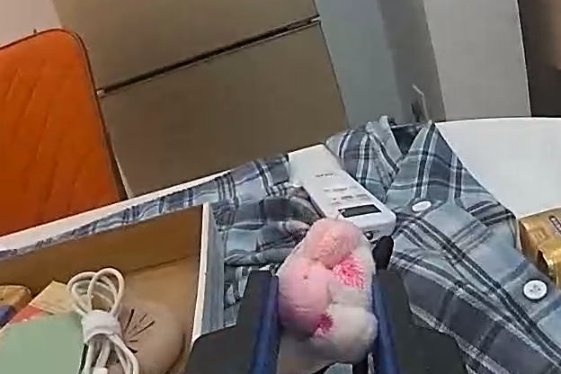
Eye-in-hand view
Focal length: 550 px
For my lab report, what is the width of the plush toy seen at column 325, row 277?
0.020 m
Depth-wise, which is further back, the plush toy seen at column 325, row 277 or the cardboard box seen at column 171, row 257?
the cardboard box
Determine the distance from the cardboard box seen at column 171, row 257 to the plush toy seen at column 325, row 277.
0.319 m
